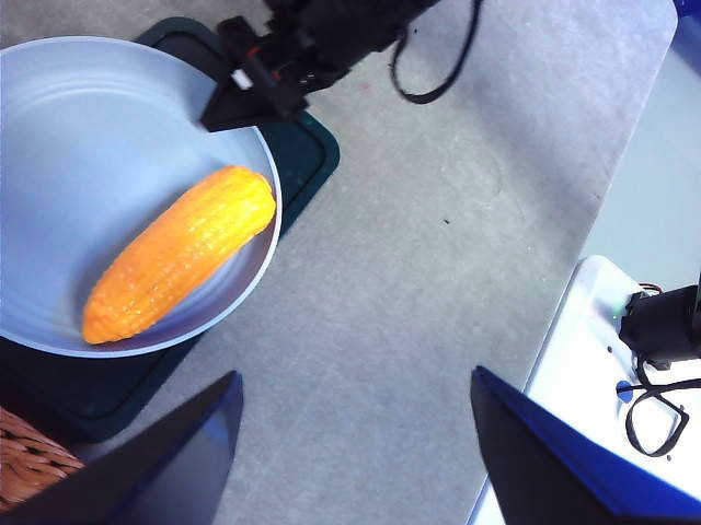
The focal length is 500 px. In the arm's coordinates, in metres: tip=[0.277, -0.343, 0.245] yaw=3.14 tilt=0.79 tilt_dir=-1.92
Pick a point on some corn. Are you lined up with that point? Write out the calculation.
Corn: pixel (227, 208)
Spot straight below the gripper: (246, 431)
Error right in the picture ≈ -0.028 m
Error up in the picture ≈ 0.128 m
Picture right, in the arm's axes = (cos(yaw), sin(yaw)) = (cos(3.14), sin(3.14)) = (-1.000, 0.002)
Picture up, in the arm's axes = (-sin(yaw), cos(yaw)) = (-0.002, -1.000)
Move = error right * picture right + error up * picture up = -0.028 * (-1.000, 0.002) + 0.128 * (-0.002, -1.000) = (0.028, -0.128) m
Target = tip + move = (0.277, -0.343) + (0.028, -0.128) = (0.305, -0.471) m
Length of the move = sqrt(0.028^2 + (-0.128)^2) = 0.131 m
Lined up (within 0.02 m)? 0.131 >= 0.02, so no
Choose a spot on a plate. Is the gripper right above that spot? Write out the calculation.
Plate: pixel (105, 141)
Spot straight below the gripper: (246, 431)
Error right in the picture ≈ -0.109 m
Error up in the picture ≈ 0.184 m
Picture right, in the arm's axes = (cos(yaw), sin(yaw)) = (cos(3.14), sin(3.14)) = (-1.000, 0.002)
Picture up, in the arm's axes = (-sin(yaw), cos(yaw)) = (-0.002, -1.000)
Move = error right * picture right + error up * picture up = -0.109 * (-1.000, 0.002) + 0.184 * (-0.002, -1.000) = (0.109, -0.184) m
Target = tip + move = (0.277, -0.343) + (0.109, -0.184) = (0.386, -0.527) m
Length of the move = sqrt(0.109^2 + (-0.184)^2) = 0.214 m
Lined up (within 0.02 m)? 0.214 >= 0.02, so no
